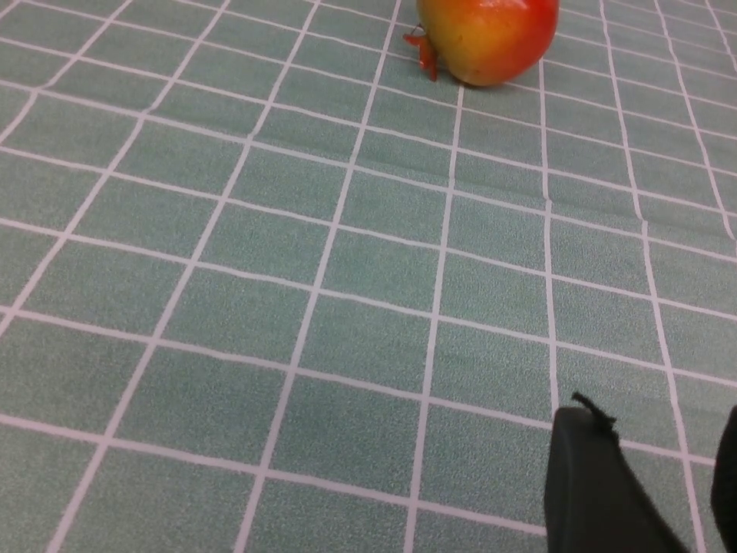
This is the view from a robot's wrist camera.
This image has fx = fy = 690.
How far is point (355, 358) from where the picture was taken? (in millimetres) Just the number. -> 253
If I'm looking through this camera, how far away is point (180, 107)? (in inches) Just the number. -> 13
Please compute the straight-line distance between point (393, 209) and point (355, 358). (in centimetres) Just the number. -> 9
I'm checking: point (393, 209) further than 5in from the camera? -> Yep
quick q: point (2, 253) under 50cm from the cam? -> Yep
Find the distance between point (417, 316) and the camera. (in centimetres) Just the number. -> 27
